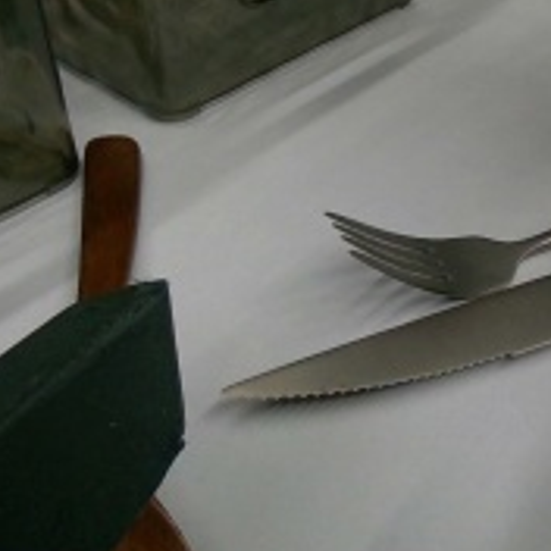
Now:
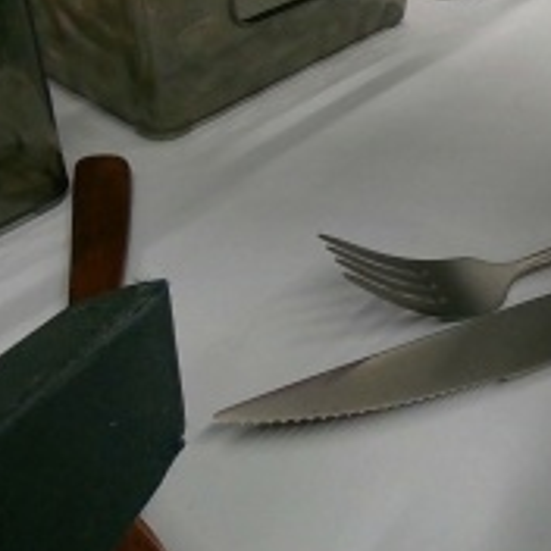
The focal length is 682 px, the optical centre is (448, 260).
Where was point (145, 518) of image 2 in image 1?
[155, 491]
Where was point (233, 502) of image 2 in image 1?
[241, 476]
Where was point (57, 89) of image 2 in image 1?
[66, 70]
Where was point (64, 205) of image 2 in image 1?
[74, 185]
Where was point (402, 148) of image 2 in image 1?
[411, 128]
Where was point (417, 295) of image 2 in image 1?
[425, 274]
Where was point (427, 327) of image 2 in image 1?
[435, 304]
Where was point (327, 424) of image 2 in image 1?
[335, 400]
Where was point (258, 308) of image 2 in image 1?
[266, 286]
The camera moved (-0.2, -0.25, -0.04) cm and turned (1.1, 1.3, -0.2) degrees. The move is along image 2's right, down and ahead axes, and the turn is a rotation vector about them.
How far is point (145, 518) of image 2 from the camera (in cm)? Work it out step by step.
In image 1: (155, 491)
Lens distortion: small
With the camera's turn undone = (155, 491) rotated by (-1.1, -1.3, 0.2) degrees = (134, 507)
Disparity in x = 134 − 145 = -11 px
Pixels from centre = 134 − 448 = -314 px
Depth = (focal length × move right − pixels from centre × move ahead) / disparity = (682 × (-0.2) − (-314) × (-0.04)) / (-11) = (-136.4 − 12.56) / (-11) = -148.96 / (-11) = 13.5 cm
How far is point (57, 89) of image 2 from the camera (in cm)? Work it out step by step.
In image 1: (66, 70)
Lens distortion: small
With the camera's turn undone = (66, 70) rotated by (-1.1, -1.3, 0.2) degrees = (48, 80)
Disparity in x = 48 − 57 = -9 px, too small to triangulate
Depth by eye ≈ 24.0 cm
